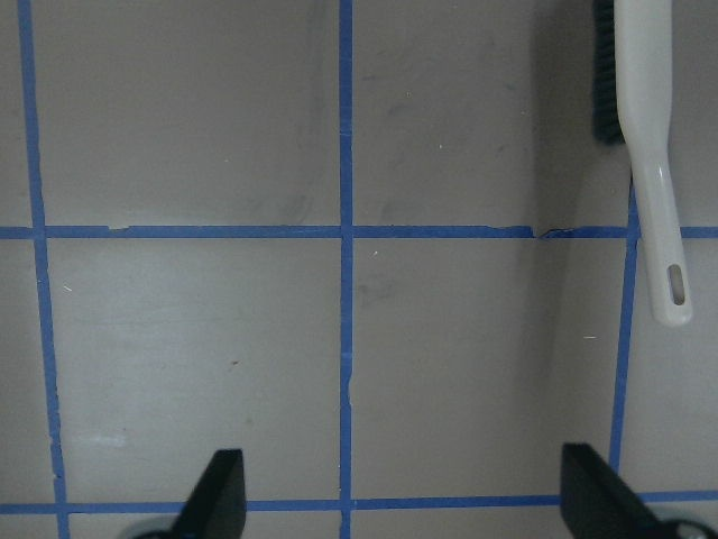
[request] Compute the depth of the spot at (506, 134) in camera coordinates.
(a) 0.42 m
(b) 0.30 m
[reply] a
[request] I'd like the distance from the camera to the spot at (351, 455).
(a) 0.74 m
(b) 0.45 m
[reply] b
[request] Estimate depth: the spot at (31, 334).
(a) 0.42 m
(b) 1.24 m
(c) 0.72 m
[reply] a
